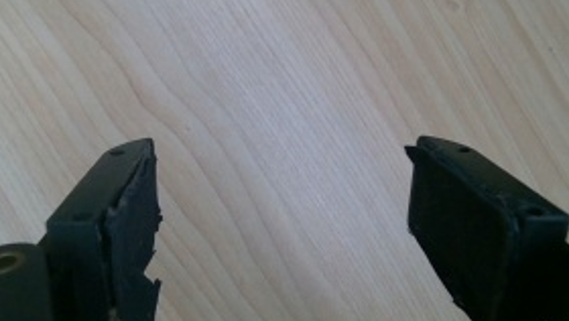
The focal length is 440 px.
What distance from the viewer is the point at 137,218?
81 millimetres

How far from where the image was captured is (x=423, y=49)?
0.851ft

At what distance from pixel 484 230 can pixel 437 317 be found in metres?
0.192

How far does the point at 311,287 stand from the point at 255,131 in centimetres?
8.2

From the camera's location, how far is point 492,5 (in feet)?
0.921

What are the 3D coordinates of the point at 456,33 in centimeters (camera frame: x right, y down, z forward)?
(10.2, -7.6, 26.9)

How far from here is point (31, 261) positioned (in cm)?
6.2

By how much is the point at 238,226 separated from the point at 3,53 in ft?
0.432

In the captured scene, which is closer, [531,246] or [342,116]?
[531,246]

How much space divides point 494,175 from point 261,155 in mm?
146

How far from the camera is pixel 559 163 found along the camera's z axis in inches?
11.27

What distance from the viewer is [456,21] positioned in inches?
10.62

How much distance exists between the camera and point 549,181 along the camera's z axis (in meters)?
0.282

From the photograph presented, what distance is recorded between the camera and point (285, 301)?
218 mm

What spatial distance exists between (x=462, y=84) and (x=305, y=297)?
6.03 inches

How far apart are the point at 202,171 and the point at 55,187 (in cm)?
6.5

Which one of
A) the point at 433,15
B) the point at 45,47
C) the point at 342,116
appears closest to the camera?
the point at 45,47

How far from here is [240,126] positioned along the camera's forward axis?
217 mm

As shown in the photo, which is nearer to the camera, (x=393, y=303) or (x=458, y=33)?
(x=393, y=303)

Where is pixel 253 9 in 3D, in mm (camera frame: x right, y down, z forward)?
(-17, -79, 225)

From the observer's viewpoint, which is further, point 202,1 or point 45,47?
point 202,1

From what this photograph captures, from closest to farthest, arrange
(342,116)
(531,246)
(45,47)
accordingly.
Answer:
(531,246) < (45,47) < (342,116)

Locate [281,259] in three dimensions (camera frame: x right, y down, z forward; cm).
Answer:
(-0.2, 4.8, 21.9)
